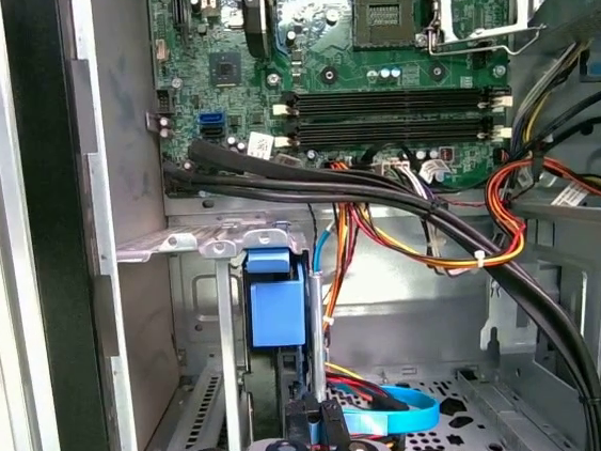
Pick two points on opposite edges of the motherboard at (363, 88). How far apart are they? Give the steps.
Actual span ≈ 24.1 cm
Endpoints: (156, 88), (507, 88)
Span in the image = 507 - 156 = 351 px
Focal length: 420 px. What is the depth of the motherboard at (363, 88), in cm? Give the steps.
Depth = focal length * actual span / span in the image = 420 * 24.1 / 351 = 28.8 cm
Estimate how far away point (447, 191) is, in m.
0.306
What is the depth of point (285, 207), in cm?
31.0
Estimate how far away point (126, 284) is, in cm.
23.1
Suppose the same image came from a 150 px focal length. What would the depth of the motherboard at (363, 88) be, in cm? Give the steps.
Depth = focal length * actual span / span in the image = 150 * 24.1 / 351 = 10.3 cm
